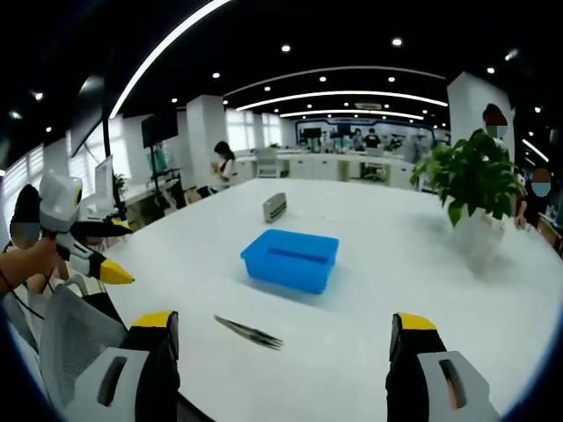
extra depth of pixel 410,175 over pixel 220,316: 178.4 centimetres
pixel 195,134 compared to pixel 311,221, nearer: pixel 311,221
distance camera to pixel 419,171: 47.9 centimetres
